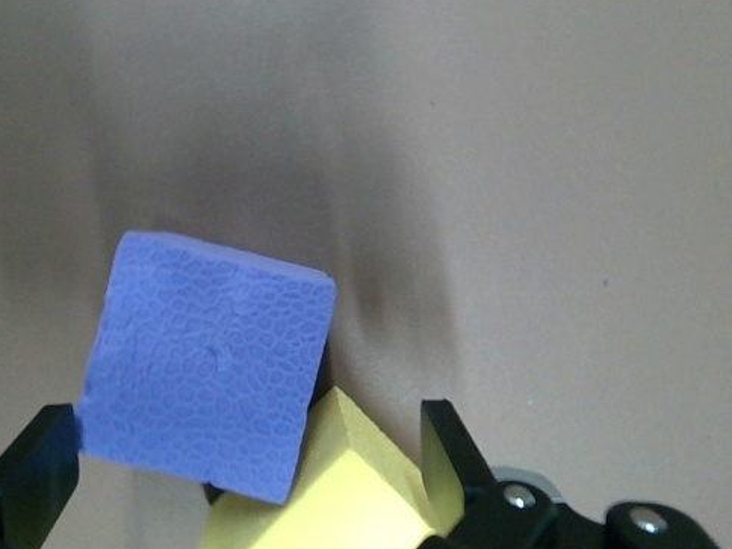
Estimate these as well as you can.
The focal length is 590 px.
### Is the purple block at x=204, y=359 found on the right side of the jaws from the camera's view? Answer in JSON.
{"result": false}

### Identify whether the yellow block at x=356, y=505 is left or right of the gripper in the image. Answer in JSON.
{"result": "right"}

